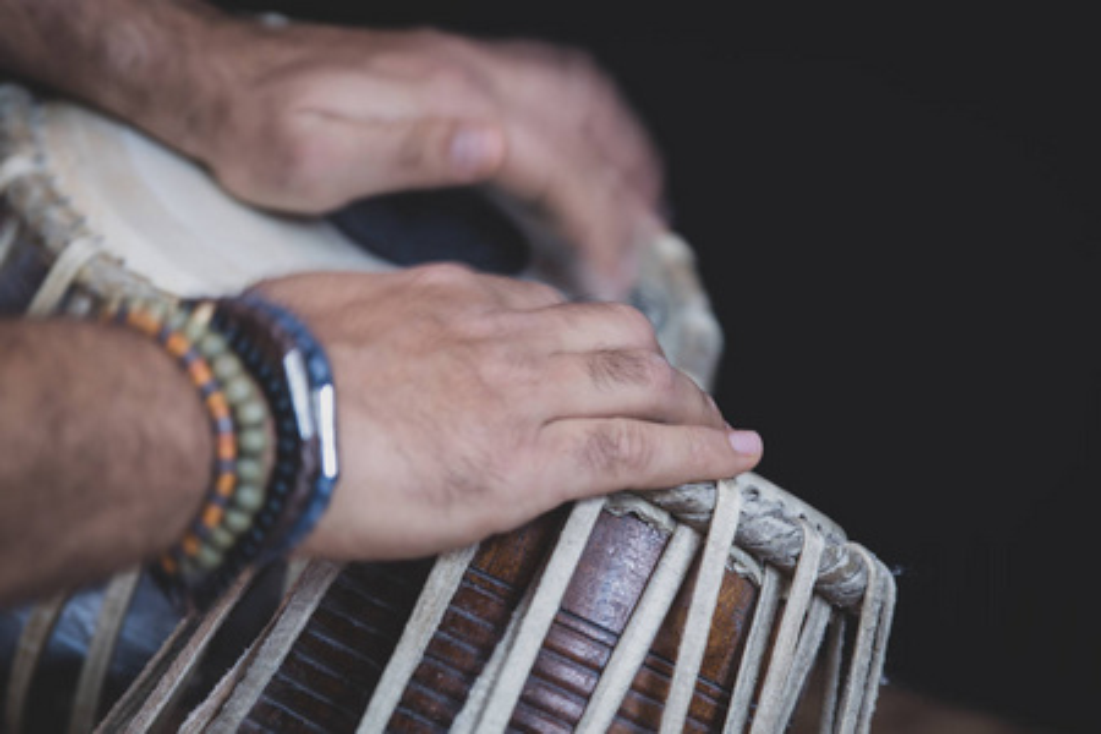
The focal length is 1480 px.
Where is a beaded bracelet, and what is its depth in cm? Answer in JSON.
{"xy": [243, 412], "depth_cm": 37.4}
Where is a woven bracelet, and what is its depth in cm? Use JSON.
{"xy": [292, 429], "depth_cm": 37.6}
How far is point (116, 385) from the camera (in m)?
0.357
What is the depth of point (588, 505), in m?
0.411
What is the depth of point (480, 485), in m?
0.392
